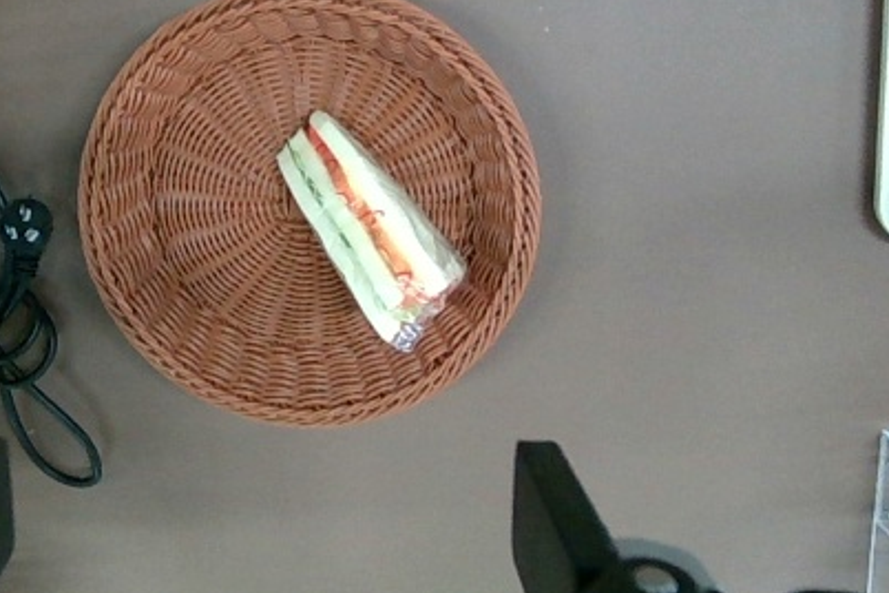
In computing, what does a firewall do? It monitors and filters network traffic to block unwanted connections.
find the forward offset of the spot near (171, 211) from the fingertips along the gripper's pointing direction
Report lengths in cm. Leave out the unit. 42.5
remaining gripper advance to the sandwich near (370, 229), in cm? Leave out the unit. 33.8
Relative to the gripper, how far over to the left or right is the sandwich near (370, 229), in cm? right 3.6
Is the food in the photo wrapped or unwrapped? It is wrapped in clear plastic.
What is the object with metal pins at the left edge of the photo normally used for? It is a plug used to connect an electrical device to a power socket.
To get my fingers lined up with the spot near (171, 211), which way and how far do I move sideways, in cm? left 9.7
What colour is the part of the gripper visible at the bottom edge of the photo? Black
